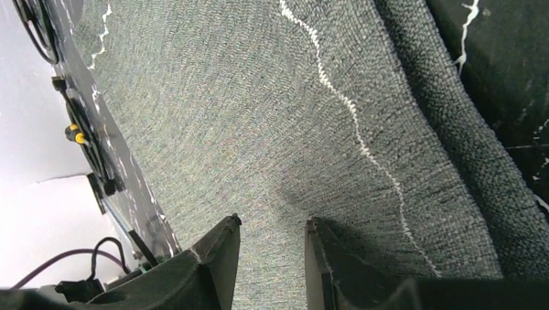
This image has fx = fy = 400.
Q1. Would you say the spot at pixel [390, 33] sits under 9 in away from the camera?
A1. yes

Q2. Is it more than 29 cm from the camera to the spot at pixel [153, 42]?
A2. no

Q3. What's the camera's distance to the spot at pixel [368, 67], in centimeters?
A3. 9.7 cm

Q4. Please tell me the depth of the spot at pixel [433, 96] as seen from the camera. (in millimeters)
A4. 89 mm

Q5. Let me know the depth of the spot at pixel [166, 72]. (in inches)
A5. 8.6 in

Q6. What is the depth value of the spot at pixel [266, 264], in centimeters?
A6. 20.2 cm

